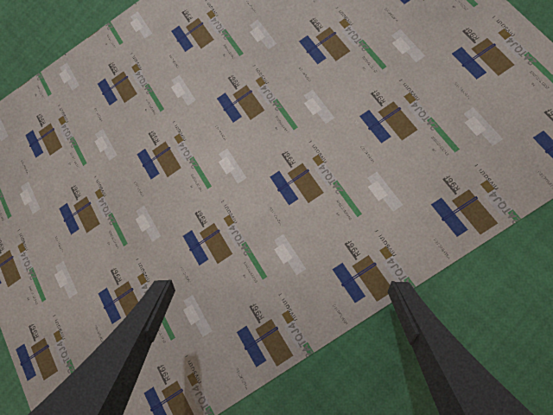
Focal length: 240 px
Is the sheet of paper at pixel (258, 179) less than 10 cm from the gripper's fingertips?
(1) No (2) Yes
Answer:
(2) Yes
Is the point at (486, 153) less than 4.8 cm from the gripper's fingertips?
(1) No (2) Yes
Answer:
(1) No
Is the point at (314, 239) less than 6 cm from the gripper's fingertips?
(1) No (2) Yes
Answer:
(2) Yes
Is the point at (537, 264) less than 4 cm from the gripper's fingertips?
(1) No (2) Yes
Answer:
(1) No
